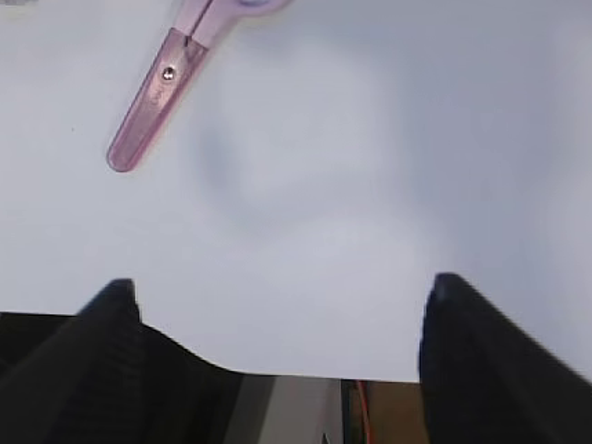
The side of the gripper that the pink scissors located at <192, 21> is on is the left.
